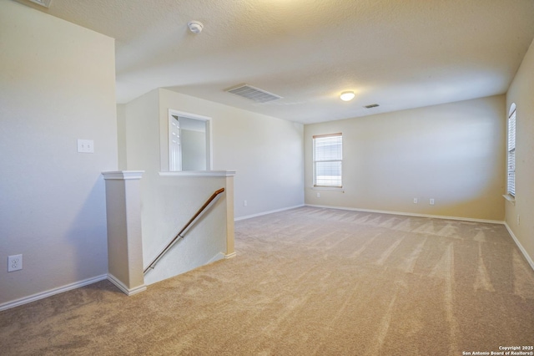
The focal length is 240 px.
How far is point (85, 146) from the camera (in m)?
2.34
